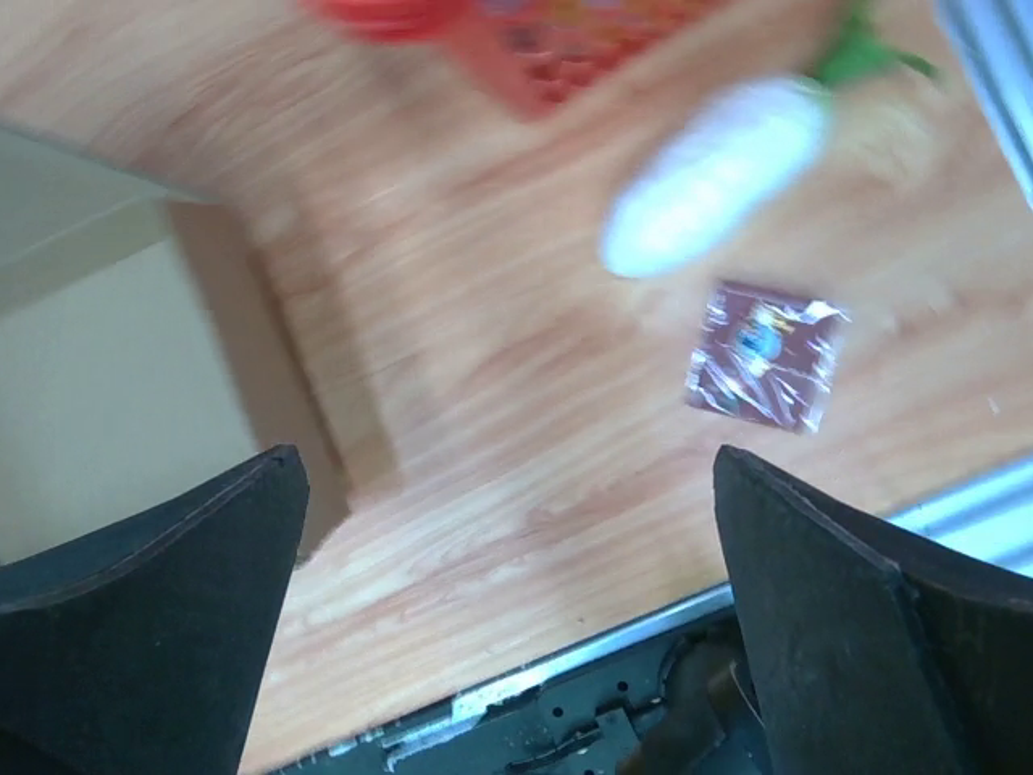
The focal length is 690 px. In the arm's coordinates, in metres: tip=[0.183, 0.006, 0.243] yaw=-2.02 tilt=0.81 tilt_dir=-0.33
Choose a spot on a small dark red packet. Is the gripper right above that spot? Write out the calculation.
Small dark red packet: pixel (761, 372)
Spot straight below the gripper: (561, 385)
Error right in the image ≈ 0.107 m
Error up in the image ≈ 0.007 m
Image right, in the arm's axes = (cos(yaw), sin(yaw)) = (cos(-2.02), sin(-2.02)) = (-0.434, -0.901)
Image up, in the arm's axes = (-sin(yaw), cos(yaw)) = (0.901, -0.434)
Move = error right * image right + error up * image up = 0.107 * (-0.434, -0.901) + 0.007 * (0.901, -0.434) = (-0.040, -0.099) m
Target = tip + move = (0.183, 0.006) + (-0.040, -0.099) = (0.143, -0.093) m
Distance to move = sqrt((-0.040)^2 + (-0.099)^2) = 0.107 m
Lined up (within 0.02 m)? 0.107 >= 0.02, so no
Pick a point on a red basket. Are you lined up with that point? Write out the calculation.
Red basket: pixel (538, 47)
Spot straight below the gripper: (561, 385)
Error right in the image ≈ 0.000 m
Error up in the image ≈ 0.140 m
Image right, in the arm's axes = (cos(yaw), sin(yaw)) = (cos(-2.02), sin(-2.02)) = (-0.434, -0.901)
Image up, in the arm's axes = (-sin(yaw), cos(yaw)) = (0.901, -0.434)
Move = error right * image right + error up * image up = 0.000 * (-0.434, -0.901) + 0.140 * (0.901, -0.434) = (0.126, -0.061) m
Target = tip + move = (0.183, 0.006) + (0.126, -0.061) = (0.309, -0.055) m
Distance to move = sqrt(0.126^2 + (-0.061)^2) = 0.140 m
Lined up (within 0.02 m)? 0.140 >= 0.02, so no
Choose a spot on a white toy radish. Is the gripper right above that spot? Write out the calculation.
White toy radish: pixel (756, 136)
Spot straight below the gripper: (561, 385)
Error right in the image ≈ 0.092 m
Error up in the image ≈ 0.117 m
Image right, in the arm's axes = (cos(yaw), sin(yaw)) = (cos(-2.02), sin(-2.02)) = (-0.434, -0.901)
Image up, in the arm's axes = (-sin(yaw), cos(yaw)) = (0.901, -0.434)
Move = error right * image right + error up * image up = 0.092 * (-0.434, -0.901) + 0.117 * (0.901, -0.434) = (0.065, -0.134) m
Target = tip + move = (0.183, 0.006) + (0.065, -0.134) = (0.248, -0.128) m
Distance to move = sqrt(0.065^2 + (-0.134)^2) = 0.149 m
Lined up (within 0.02 m)? 0.149 >= 0.02, so no
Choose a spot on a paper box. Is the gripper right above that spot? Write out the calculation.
Paper box: pixel (66, 375)
Spot straight below the gripper: (561, 385)
Error right in the image ≈ -0.303 m
Error up in the image ≈ 0.006 m
Image right, in the arm's axes = (cos(yaw), sin(yaw)) = (cos(-2.02), sin(-2.02)) = (-0.434, -0.901)
Image up, in the arm's axes = (-sin(yaw), cos(yaw)) = (0.901, -0.434)
Move = error right * image right + error up * image up = -0.303 * (-0.434, -0.901) + 0.006 * (0.901, -0.434) = (0.137, 0.270) m
Target = tip + move = (0.183, 0.006) + (0.137, 0.270) = (0.320, 0.276) m
Distance to move = sqrt(0.137^2 + 0.270^2) = 0.303 m
Lined up (within 0.02 m)? 0.303 >= 0.02, so no
